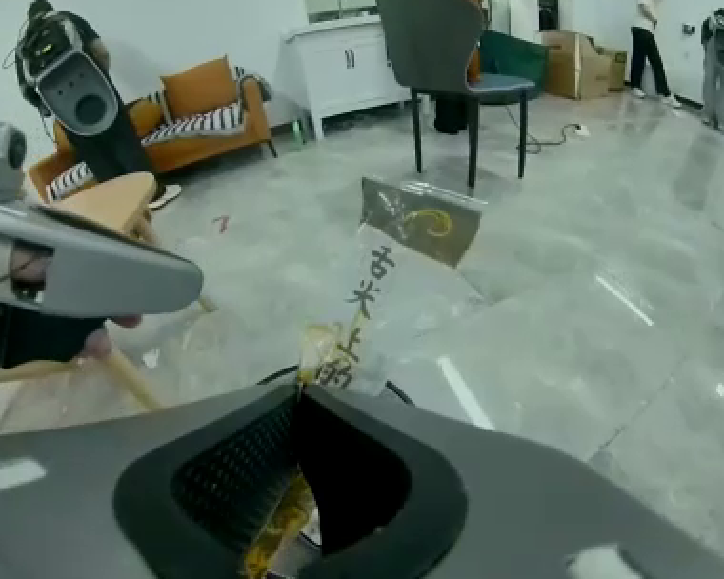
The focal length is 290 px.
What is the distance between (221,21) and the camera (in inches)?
54.46

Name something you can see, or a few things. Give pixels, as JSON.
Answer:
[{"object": "wrapper", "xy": [355, 305]}]

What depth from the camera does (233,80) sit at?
5.111ft

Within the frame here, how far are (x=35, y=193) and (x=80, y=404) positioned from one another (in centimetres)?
260.3

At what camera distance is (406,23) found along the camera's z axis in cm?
71.6

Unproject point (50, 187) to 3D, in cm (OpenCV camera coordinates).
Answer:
(-198.8, -60.2, 111.5)

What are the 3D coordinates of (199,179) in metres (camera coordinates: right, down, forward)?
(-1.070, -0.719, 1.617)

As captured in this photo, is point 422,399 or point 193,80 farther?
point 193,80

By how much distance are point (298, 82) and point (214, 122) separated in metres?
0.755

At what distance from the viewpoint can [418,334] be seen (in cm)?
67.9

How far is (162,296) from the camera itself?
0.368 feet

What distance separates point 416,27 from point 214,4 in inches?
70.67

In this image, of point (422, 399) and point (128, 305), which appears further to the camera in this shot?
point (422, 399)

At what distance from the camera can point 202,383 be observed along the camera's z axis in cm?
60.8

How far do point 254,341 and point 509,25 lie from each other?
156.16 inches

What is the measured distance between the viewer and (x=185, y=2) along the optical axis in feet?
3.871

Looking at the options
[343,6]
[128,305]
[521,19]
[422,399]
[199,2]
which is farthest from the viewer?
[521,19]

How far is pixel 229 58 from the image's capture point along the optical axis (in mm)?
1583
